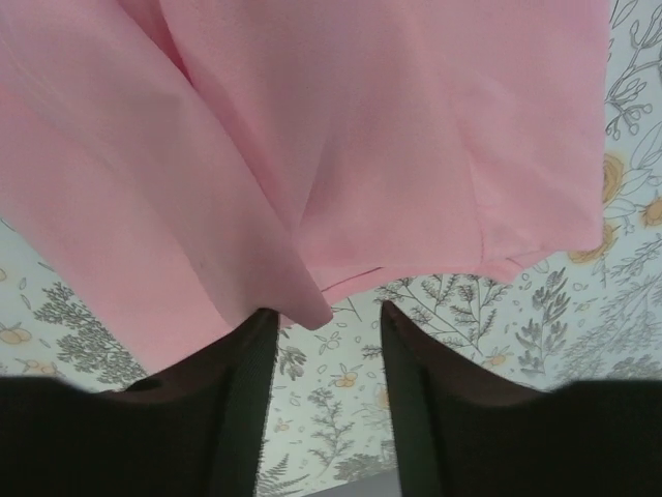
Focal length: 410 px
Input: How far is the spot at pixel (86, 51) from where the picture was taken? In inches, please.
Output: Approximately 5.0 in
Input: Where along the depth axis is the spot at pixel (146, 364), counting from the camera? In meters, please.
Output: Approximately 0.239 m
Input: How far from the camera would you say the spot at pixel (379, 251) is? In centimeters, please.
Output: Approximately 20.8 cm
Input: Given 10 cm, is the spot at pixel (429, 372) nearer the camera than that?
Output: Yes
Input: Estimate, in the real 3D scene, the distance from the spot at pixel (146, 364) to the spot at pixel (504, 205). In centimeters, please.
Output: Approximately 22.0 cm
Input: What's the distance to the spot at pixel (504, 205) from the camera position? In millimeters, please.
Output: Approximately 208 mm
